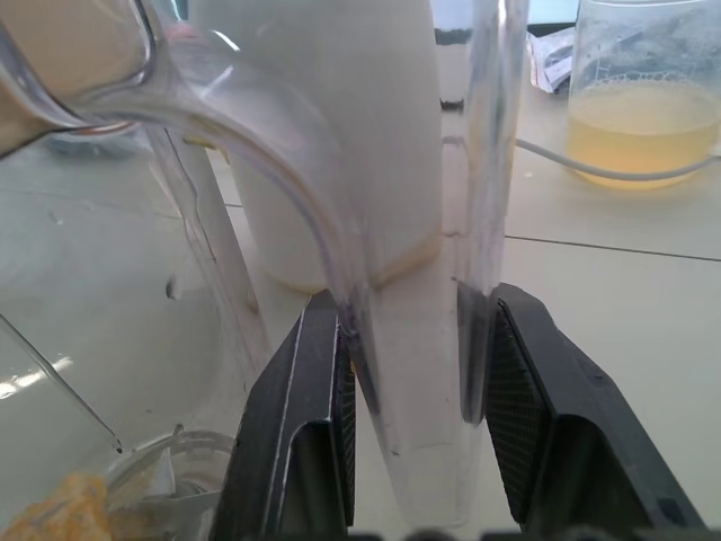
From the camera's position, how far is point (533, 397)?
0.201ft

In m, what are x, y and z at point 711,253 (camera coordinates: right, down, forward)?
(0.184, -0.007, 0.225)

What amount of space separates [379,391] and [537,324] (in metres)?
0.029

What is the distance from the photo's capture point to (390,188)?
0.255ft

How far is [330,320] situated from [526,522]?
1.70 inches

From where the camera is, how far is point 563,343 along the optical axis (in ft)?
0.223

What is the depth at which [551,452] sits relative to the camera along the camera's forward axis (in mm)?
60

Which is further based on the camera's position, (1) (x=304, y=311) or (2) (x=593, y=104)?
(2) (x=593, y=104)

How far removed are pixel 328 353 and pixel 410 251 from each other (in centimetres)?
2.0

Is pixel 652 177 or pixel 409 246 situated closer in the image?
pixel 409 246

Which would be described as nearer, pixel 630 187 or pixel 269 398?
pixel 269 398

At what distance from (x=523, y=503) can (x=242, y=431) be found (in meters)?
0.043

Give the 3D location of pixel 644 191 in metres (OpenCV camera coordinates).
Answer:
(0.180, -0.047, 0.271)

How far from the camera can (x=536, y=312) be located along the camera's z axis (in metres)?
0.074

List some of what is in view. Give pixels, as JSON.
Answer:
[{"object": "clear handle", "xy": [417, 283]}]

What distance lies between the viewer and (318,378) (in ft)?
0.209

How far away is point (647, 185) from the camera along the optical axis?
272mm

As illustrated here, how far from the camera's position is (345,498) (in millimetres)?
65
